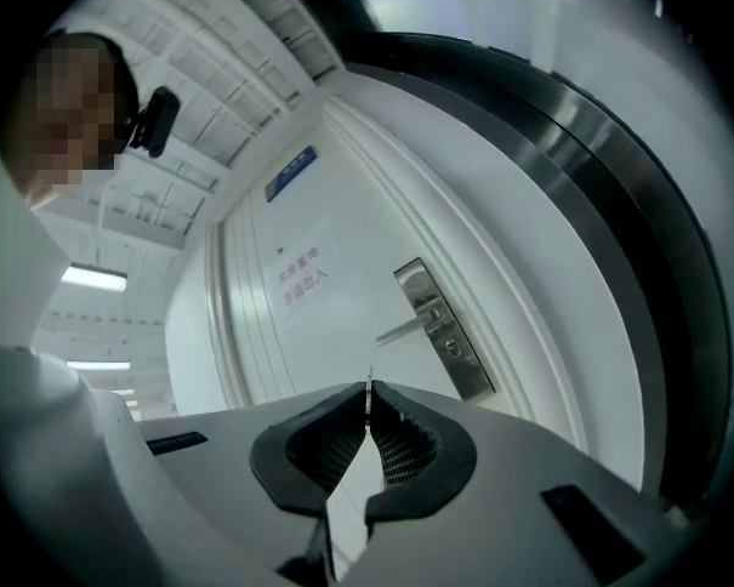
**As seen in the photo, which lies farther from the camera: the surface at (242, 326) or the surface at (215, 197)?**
The surface at (215, 197).

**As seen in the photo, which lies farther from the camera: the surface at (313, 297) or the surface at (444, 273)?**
The surface at (313, 297).

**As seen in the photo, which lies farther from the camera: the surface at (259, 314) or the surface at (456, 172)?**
The surface at (259, 314).

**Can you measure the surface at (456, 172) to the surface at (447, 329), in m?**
0.36m.

